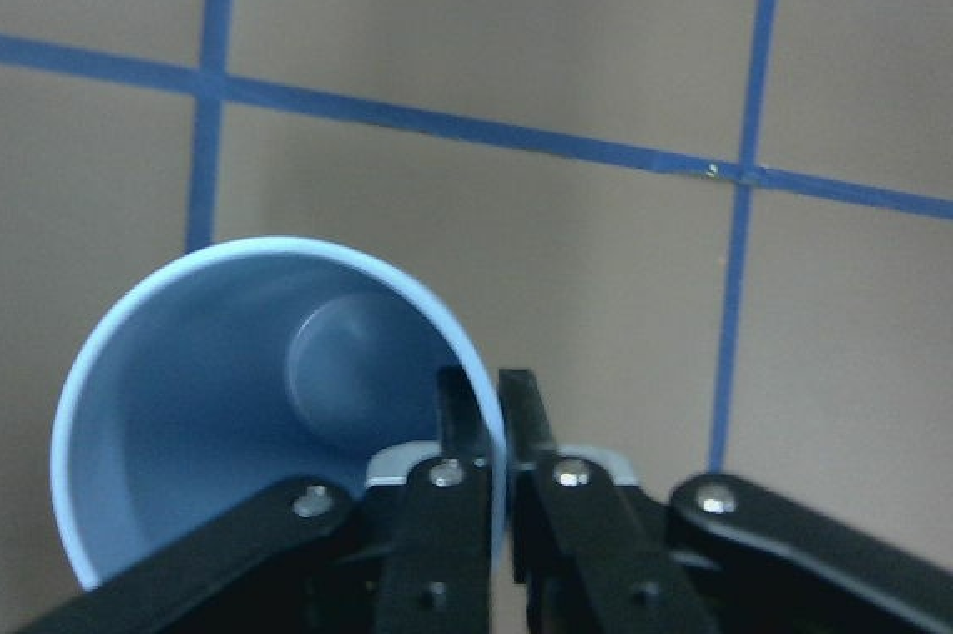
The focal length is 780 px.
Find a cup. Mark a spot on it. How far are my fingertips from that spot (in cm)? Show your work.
Where the fingertips would meet: at (488, 420), depth ≈ 15.9 cm
Cup: at (219, 402), depth ≈ 20.8 cm
Forward = object depth - fingertip depth = 20.8 - 15.9 = 4.9 cm
Right of the fingertips ≈ -6.8 cm
Down from the fingertips ≈ 0.7 cm
Total distance = sqrt(forward^2 + right^2 + down^2) = sqrt(4.9^2 + (-6.8)^2 + 0.7^2) = 8.4 cm
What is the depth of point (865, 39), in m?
0.396
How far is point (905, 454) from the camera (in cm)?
44.3
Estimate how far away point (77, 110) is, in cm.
26.2
